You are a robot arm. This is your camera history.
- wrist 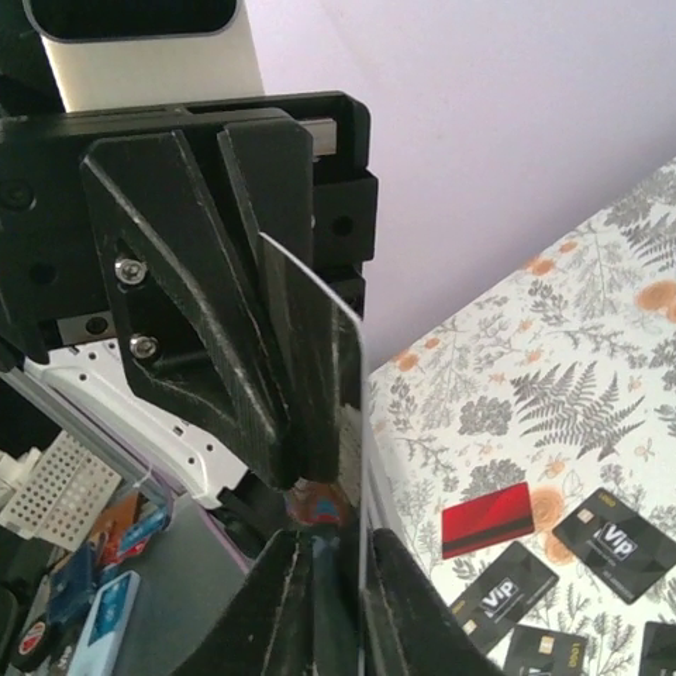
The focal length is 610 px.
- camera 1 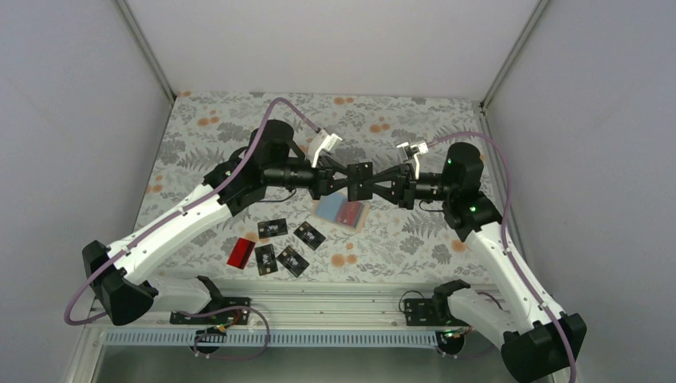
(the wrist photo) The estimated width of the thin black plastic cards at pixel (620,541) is 5cm.
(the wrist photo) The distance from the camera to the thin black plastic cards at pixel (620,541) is 43cm.
